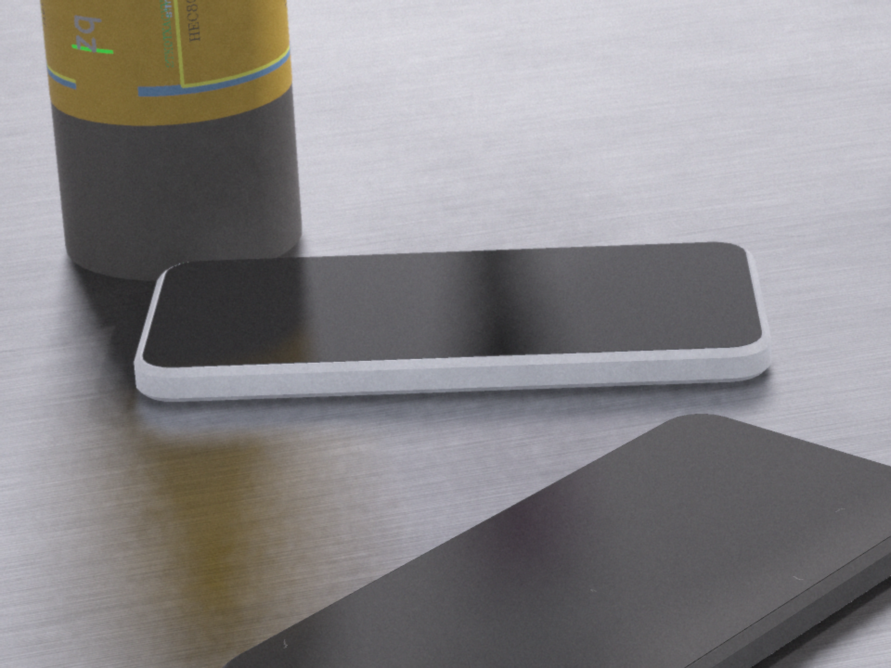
Q: The phone @ x=454, y=322: more than 100 cm from the lens or not? (Y/N)
A: N
Q: Distance of the surface at x=818, y=550 from the lens (centimeters)? Leave out the unit.
A: 57.4
Q: distance camera the surface at x=267, y=120
In centimeters, please. Leave out the unit.
A: 73.9
Q: From this vantage point, how far off is the surface at x=753, y=567 (centimeters)? Leave out the unit.
A: 56.9
Q: Which object, the surface at x=750, y=318 or the surface at x=40, y=50, has more distance to the camera?
A: surface at x=40, y=50
Q: Find the depth of the surface at x=274, y=32. In centimeters, please. Leave out the unit.
A: 73.6
Q: What is the depth value of the surface at x=347, y=263 (centimeters)? Leave out the unit.
A: 72.4
